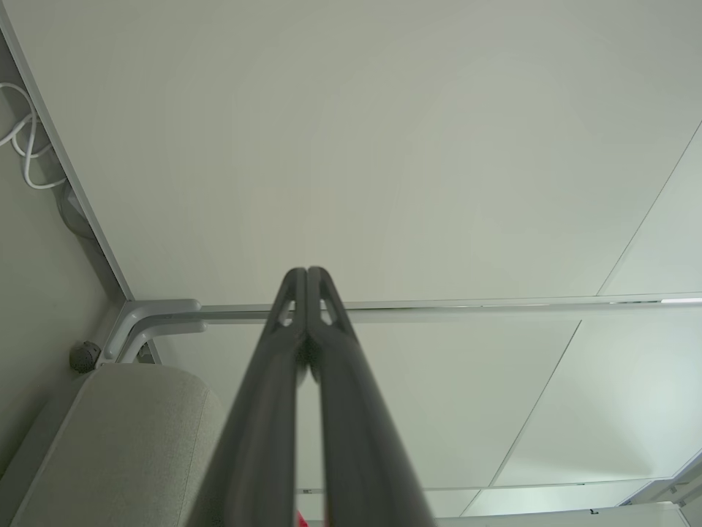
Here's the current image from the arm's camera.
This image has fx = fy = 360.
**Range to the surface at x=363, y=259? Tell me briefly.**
Maybe 32.6 inches.

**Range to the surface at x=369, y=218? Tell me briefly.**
Maybe 29.9 inches.

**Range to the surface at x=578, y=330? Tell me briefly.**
Maybe 39.5 inches.

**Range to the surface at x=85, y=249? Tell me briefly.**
Maybe 30.5 inches.

